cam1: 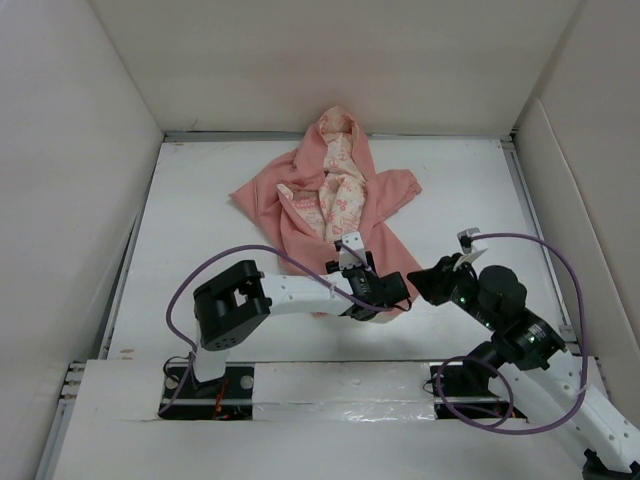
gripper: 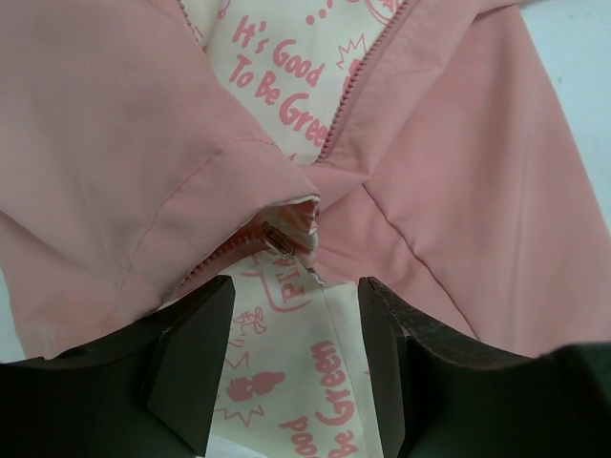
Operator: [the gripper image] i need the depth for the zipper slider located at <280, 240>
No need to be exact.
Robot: The camera is 17 centimeters from the zipper slider located at <280, 240>.
